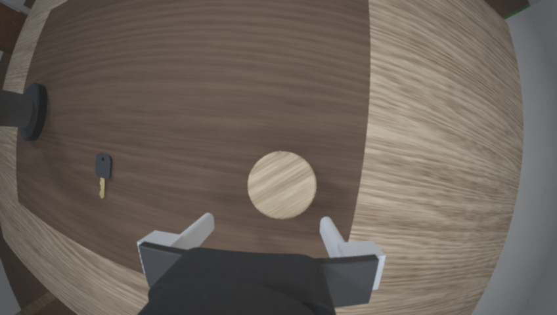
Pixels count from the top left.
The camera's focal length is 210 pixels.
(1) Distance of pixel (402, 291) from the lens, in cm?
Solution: Approx. 18.4 centimetres
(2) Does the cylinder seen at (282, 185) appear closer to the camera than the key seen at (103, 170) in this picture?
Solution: Yes
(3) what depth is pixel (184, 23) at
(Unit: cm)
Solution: Approx. 16.8 centimetres
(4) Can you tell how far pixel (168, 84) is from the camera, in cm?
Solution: Approx. 17.0 centimetres
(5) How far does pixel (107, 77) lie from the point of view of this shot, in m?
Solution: Approx. 0.167 metres
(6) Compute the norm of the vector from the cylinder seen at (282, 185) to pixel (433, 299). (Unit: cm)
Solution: Approx. 28.1 centimetres
